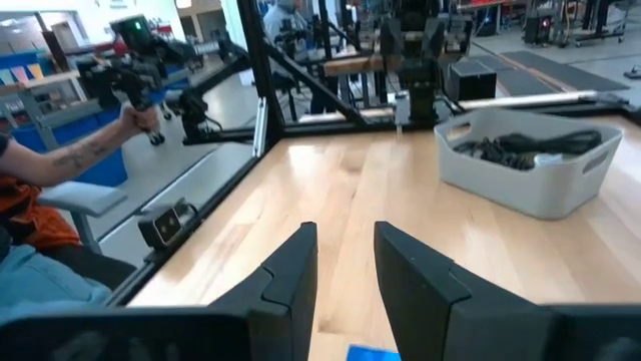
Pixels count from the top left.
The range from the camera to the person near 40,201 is 84.1 cm.
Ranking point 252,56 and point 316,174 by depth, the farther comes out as point 252,56.
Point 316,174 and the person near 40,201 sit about 77.1 cm from each other.
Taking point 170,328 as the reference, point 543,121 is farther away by 44.4 cm.
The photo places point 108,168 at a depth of 290.3 cm.
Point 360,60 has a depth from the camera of 181.3 cm.
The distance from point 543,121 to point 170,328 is 57.2 cm.
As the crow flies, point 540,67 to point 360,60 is 307.9 cm.
